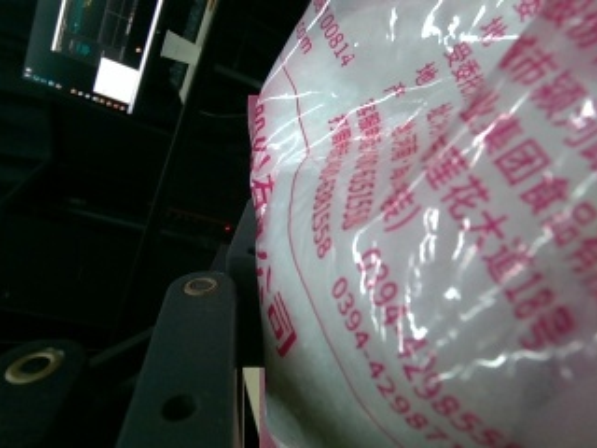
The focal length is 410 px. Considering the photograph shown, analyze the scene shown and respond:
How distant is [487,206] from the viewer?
59 millimetres

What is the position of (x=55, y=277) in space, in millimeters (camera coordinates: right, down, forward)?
(-960, 210, 1641)

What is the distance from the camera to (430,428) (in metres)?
0.059

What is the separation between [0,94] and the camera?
1.848 metres

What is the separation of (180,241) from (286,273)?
162.2cm

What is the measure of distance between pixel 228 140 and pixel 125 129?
19.49 inches

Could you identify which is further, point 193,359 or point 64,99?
point 64,99

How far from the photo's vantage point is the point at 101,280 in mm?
1697

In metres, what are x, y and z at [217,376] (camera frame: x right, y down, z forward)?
(-0.012, 0.023, 0.061)

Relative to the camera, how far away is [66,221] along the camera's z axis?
5.390 ft

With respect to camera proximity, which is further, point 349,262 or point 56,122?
point 56,122

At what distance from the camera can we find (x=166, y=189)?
126.5 centimetres

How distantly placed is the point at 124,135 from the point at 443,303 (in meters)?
2.042

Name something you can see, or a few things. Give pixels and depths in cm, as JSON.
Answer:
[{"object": "bag", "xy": [500, 243], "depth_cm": 5.7}]

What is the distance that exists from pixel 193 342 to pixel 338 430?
31 millimetres

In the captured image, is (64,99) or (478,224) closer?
(478,224)

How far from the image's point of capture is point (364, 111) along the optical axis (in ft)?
0.306

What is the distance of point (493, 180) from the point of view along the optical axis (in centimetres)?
6.0
